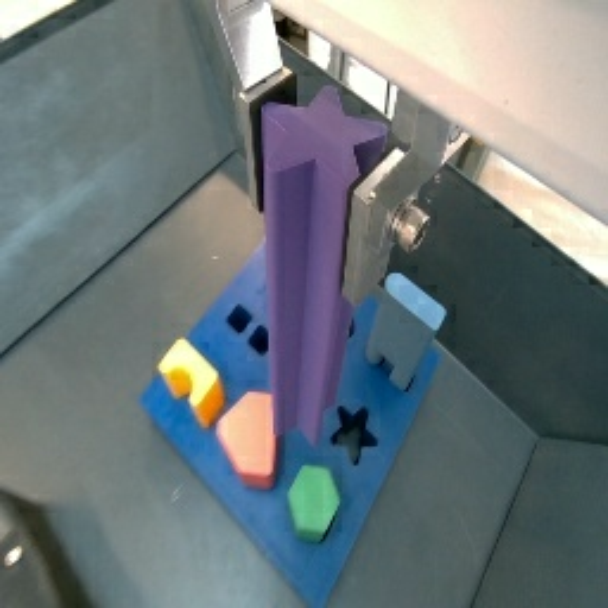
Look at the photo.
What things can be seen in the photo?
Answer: Gripper, shaped blocks, blue board with holes, grey bin
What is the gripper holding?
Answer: A long purple star-shaped block
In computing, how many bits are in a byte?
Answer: Eight bits
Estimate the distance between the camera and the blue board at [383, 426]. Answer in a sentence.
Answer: Relative to the camera, the blue board at [383, 426] sits at a depth of 14.7 inches.
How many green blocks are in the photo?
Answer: There is one green block.
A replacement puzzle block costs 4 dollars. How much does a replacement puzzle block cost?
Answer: It costs 4 dollars.
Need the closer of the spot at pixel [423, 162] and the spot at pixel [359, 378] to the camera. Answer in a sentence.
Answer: Comparing how far the spot at pixel [423, 162] and the spot at pixel [359, 378] are from the camera, the nearer is the spot at pixel [423, 162].
